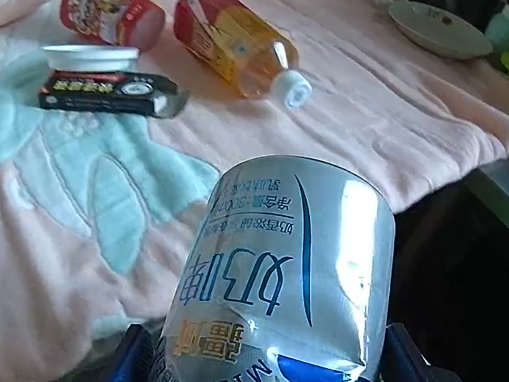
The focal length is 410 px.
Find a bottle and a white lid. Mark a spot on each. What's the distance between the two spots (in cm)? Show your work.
Bottle: pixel (221, 31), depth ≈ 34.1 cm
White lid: pixel (290, 85), depth ≈ 32.2 cm
Gap in the image plane ≈ 8.6 cm
Depth gap = 34.1 − 32.2 = 1.9 cm
Distance = √(gap in the image plane² + depth gap²) = √(8.6² + 1.9²) = 8.8 cm
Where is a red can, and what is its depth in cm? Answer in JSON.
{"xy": [99, 7], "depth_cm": 35.0}
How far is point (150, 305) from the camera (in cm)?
21.1
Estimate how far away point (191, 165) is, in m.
0.299
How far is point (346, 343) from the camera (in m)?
0.095
